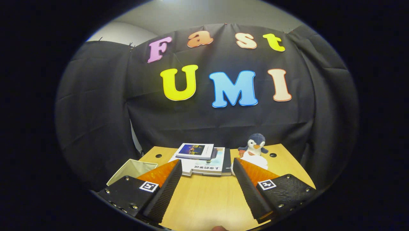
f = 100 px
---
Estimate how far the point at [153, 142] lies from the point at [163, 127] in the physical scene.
About 26.5cm apart.
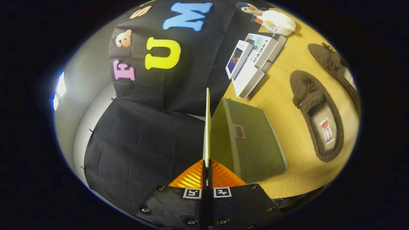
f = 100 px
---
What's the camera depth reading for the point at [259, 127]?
Maybe 27.3cm.
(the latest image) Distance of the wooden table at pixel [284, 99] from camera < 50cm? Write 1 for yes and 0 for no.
1
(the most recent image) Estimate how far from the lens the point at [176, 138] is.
The depth is 92.7cm.
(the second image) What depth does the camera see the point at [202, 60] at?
Approximately 69.0cm.
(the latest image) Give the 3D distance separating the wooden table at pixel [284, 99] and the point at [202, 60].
About 67.5cm.
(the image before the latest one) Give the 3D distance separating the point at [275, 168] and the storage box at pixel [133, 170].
Roughly 84.0cm in a straight line.
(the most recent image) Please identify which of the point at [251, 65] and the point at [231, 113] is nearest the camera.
The point at [231, 113] sits closer.
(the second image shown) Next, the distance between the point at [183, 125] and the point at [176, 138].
That's roughly 17.6cm.
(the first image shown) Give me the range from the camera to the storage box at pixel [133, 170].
Maybe 41.8cm.
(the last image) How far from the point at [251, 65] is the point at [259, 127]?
I'd say 29.4cm.
